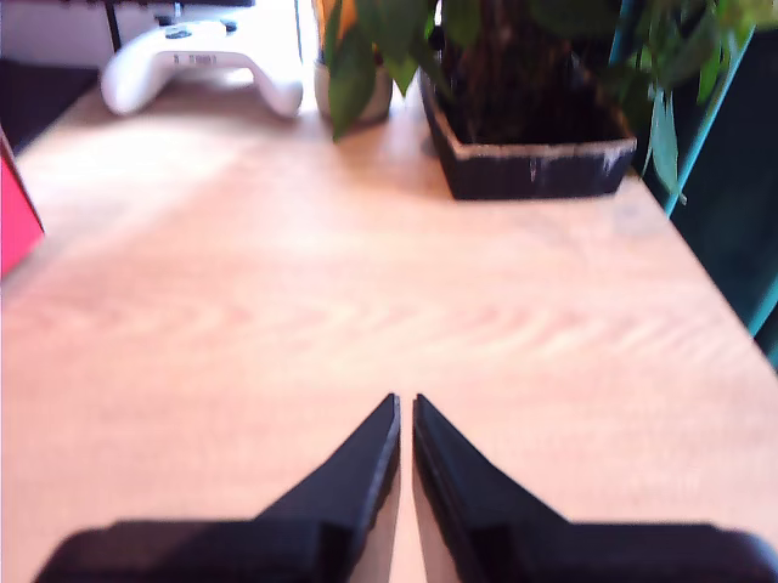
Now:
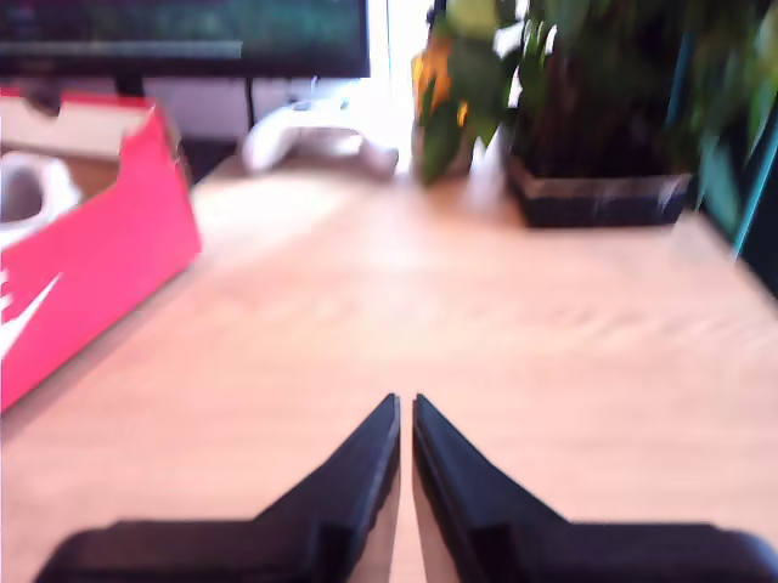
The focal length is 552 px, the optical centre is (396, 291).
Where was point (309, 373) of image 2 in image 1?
[189, 413]
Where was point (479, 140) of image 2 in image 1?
[395, 83]
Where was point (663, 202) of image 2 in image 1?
[605, 172]
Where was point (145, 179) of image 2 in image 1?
out of view
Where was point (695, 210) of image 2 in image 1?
[640, 178]
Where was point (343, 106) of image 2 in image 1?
[230, 29]
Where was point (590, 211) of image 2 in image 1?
[525, 181]
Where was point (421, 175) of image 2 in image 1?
[328, 124]
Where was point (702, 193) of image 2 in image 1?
[647, 159]
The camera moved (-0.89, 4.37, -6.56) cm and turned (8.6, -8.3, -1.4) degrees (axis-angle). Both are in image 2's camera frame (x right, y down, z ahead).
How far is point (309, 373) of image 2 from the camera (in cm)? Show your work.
Match in image 1: (189, 413)
Lens distortion: small
Without the rotation = (189, 413) rotated by (-8.6, 8.3, 1.4) degrees = (265, 492)
Shift in y = 492 - 373 = 119 px
Pixels from centre = 492 - 291 = 201 px
Depth = (focal length * move down - pixels from centre * move ahead) / shift = (552 * 4.37 - 201 * (-6.56)) / 119 = (2412.24 - (-1318.56)) / 119 = 3730.8 / 119 = 31.4 cm
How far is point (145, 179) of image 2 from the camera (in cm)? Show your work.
Match in image 1: out of view, so can't triangulate
Depth ~ 34.5 cm
